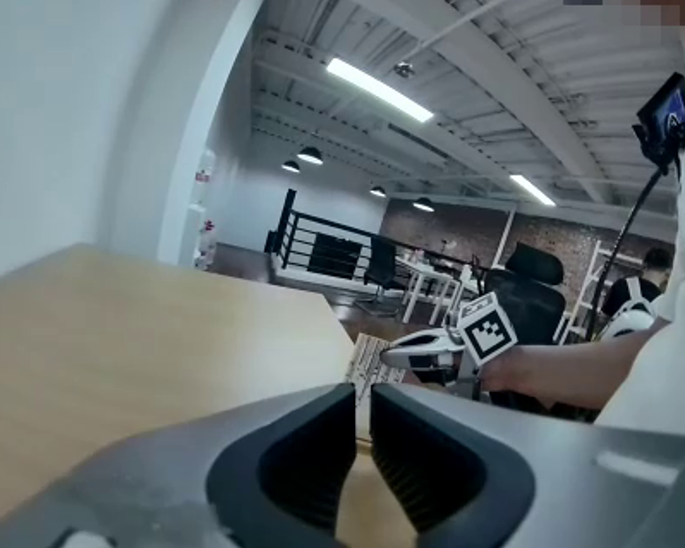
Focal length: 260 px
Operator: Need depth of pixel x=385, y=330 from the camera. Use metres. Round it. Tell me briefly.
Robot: Depth: 2.9 metres.
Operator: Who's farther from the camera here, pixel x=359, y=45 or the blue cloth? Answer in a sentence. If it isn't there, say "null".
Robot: null
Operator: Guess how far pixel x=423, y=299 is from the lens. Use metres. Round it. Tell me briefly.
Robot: 4.5 metres or so.
